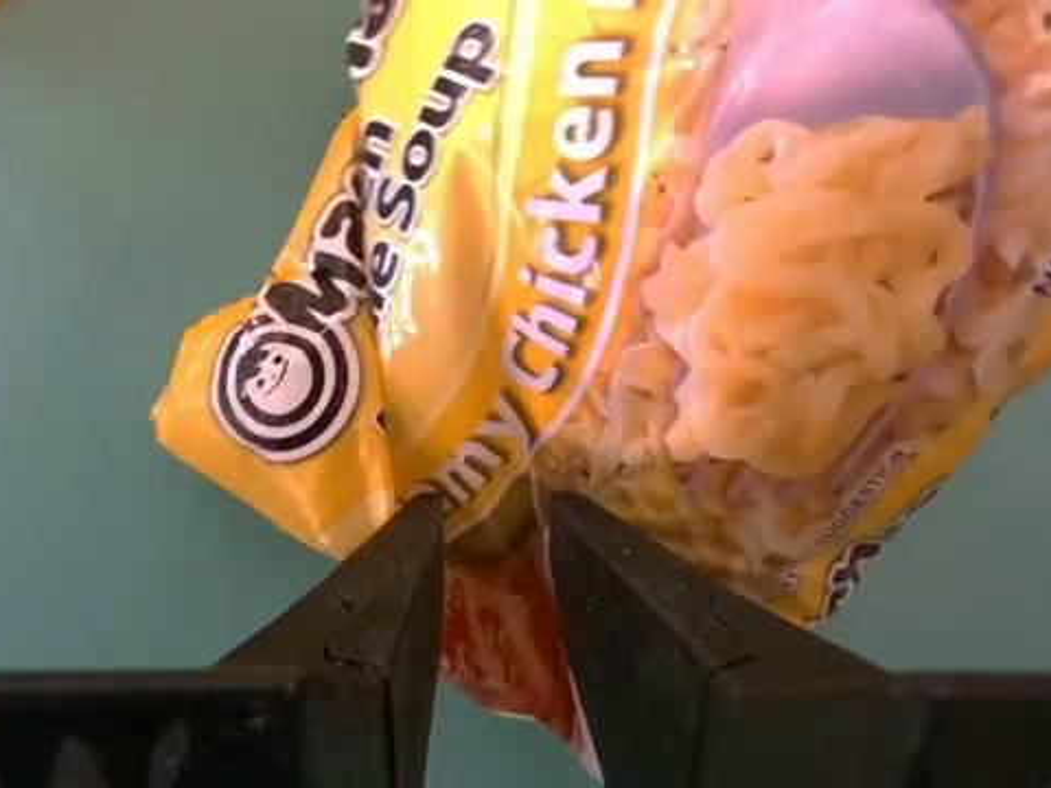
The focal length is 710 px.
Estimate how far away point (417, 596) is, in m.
0.074
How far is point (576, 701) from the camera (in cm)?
10.0
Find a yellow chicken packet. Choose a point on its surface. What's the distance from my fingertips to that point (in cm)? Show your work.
Where the fingertips would meet: pixel (500, 525), depth ≈ 11.0 cm
Yellow chicken packet: pixel (605, 285), depth ≈ 8.6 cm
Ahead = object depth − fingertip depth = 8.6 − 11.0 = -2.4 cm
Right of the fingertips ≈ 1.1 cm
Down from the fingertips ≈ -3.3 cm
Distance = √(ahead² + right² + down²) = √((-2.4)² + 1.1² + (-3.3)²) = 4.2 cm
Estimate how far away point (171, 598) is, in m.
0.116
